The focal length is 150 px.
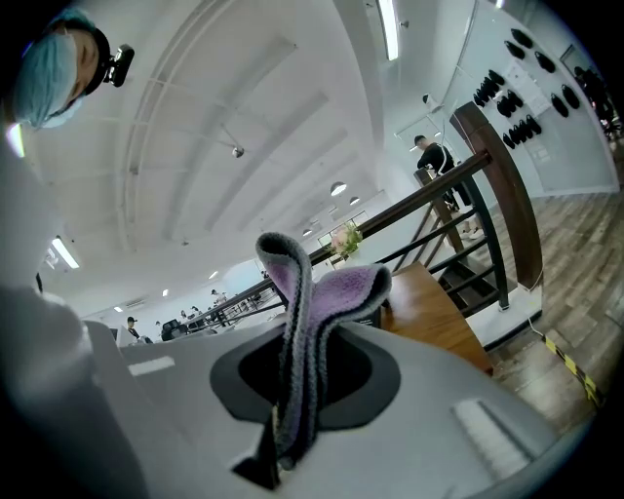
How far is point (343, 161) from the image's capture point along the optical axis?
5.008m

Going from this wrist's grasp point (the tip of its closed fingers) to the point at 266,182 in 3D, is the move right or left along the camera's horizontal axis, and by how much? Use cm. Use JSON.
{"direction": "left", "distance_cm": 140.3}

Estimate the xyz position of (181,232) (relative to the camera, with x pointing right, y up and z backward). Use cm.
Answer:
(-434.1, 47.0, -411.2)

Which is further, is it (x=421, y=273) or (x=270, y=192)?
(x=270, y=192)

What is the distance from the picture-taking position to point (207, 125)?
1898 mm

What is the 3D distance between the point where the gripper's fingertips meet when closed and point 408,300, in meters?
0.517

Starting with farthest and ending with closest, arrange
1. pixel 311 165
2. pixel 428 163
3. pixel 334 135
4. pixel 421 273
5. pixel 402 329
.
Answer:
pixel 311 165 > pixel 334 135 > pixel 428 163 > pixel 421 273 > pixel 402 329

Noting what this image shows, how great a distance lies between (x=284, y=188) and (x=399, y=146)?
156.50 inches

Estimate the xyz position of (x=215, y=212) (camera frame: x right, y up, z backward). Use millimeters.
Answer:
(-3164, 1126, -4464)

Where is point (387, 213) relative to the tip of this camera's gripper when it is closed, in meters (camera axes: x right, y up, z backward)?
(0.423, 0.227, -0.627)

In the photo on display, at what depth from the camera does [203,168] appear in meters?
2.714

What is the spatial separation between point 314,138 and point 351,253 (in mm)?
4300

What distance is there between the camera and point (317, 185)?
5.769 meters

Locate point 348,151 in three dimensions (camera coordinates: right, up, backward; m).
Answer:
(1.371, 3.362, -4.655)

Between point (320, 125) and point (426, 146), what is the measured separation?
2761 mm

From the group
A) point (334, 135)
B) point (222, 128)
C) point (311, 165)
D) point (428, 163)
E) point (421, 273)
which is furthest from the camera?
point (311, 165)

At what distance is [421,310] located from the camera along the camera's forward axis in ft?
1.219

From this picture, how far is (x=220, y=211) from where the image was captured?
4572 mm

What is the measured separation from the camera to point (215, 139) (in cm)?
228.8

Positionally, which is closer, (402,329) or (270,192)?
(402,329)

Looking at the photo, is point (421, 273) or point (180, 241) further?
point (180, 241)

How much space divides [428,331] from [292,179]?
18.075 ft

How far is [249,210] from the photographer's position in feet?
17.681

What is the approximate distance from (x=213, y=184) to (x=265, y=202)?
2302mm

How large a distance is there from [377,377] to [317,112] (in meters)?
4.278

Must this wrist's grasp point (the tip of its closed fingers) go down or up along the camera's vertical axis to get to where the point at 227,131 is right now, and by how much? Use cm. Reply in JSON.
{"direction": "up", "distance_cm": 231.5}

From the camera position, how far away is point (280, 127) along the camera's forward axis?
285.3 centimetres
